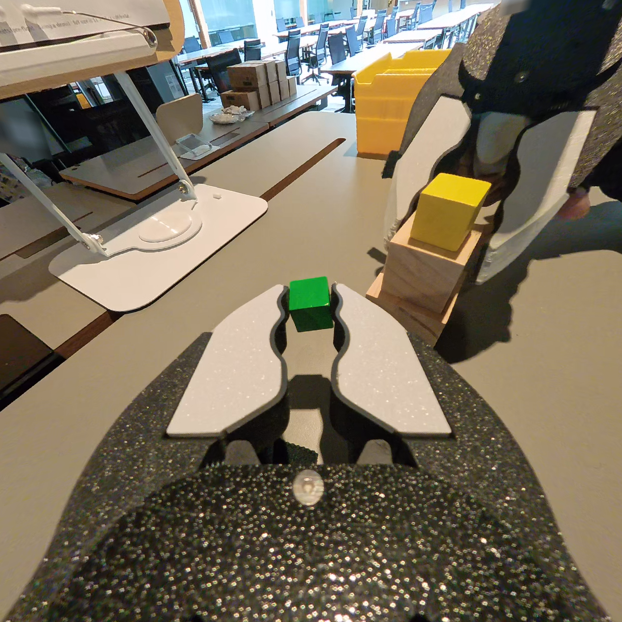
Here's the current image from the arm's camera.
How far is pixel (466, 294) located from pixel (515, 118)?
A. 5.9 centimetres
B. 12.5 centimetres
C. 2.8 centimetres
B. 12.5 centimetres
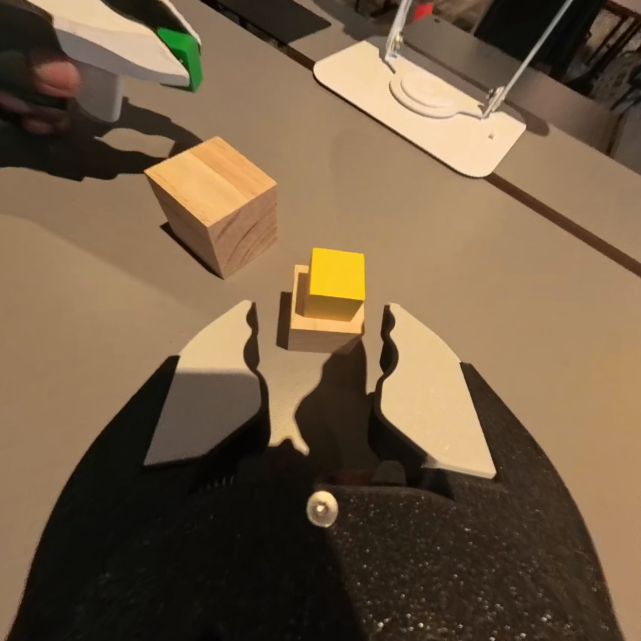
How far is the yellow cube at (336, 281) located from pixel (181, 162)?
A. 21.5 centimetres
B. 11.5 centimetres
B. 11.5 centimetres
